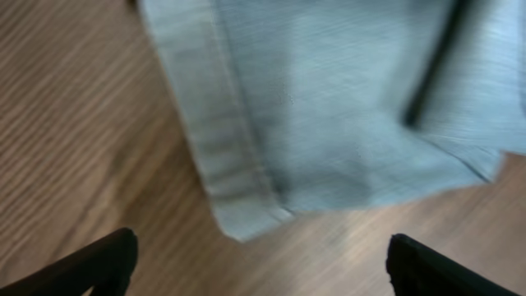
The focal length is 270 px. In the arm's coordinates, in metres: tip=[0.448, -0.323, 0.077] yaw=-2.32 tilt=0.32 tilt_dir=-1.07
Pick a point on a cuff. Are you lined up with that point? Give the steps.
Cuff: pixel (237, 181)
Where the gripper would land: (249, 181)
Offset right in the picture ≈ -0.008 m
Offset up in the picture ≈ 0.000 m
Picture right, in the arm's axes = (cos(yaw), sin(yaw)) = (cos(-2.32), sin(-2.32)) = (-0.681, -0.732)
Picture up, in the arm's axes = (-sin(yaw), cos(yaw)) = (0.732, -0.681)
Move = offset right × picture right + offset up × picture up = -0.008 × (-0.681, -0.732) + 0.000 × (0.732, -0.681) = (0.005, 0.006) m
Target = tip + move = (0.448, -0.323) + (0.005, 0.006) = (0.453, -0.317) m
Length of the move = √(0.005² + 0.006²) = 0.008 m
Lined up (within 0.02 m)? 0.008 < 0.02, so yes
